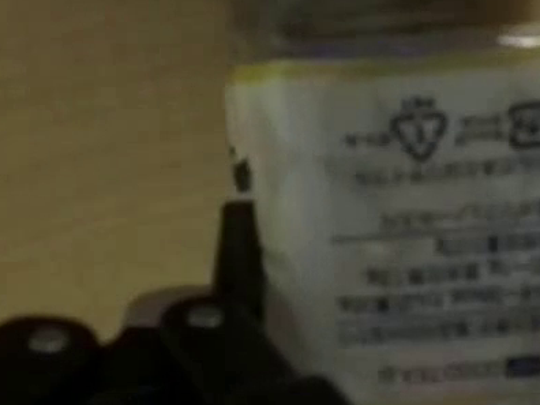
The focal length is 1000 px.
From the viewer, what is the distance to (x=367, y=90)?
12.9 cm

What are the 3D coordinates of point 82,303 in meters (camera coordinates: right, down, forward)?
(-0.050, 0.026, 0.263)

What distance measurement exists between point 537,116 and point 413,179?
0.02 m

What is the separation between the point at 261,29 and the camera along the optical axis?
0.14 metres

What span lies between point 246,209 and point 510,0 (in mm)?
52

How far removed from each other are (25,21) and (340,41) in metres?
0.11

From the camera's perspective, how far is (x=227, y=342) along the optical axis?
119 millimetres

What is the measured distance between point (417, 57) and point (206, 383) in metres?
0.05

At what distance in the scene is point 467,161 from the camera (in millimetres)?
132

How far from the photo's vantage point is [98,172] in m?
0.24

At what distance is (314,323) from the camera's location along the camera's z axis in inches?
5.36

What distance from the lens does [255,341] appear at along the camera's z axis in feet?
0.39

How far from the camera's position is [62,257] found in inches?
10.04

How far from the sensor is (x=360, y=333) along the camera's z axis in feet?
0.45

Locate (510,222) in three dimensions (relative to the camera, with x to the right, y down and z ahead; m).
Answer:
(0.032, 0.003, 0.134)

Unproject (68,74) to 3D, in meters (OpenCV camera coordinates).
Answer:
(-0.047, -0.030, 0.230)
